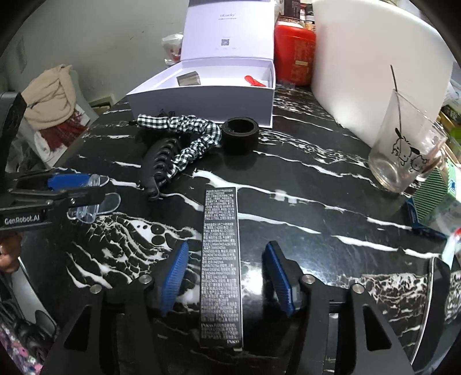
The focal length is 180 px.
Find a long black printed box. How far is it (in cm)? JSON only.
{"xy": [220, 259], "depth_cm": 10.9}
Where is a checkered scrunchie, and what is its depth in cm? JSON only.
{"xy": [209, 130], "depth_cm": 17.5}
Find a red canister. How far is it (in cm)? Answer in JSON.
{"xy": [293, 58], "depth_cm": 28.3}
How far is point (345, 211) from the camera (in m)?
0.145
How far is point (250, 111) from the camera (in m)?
0.212
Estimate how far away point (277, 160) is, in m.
0.187
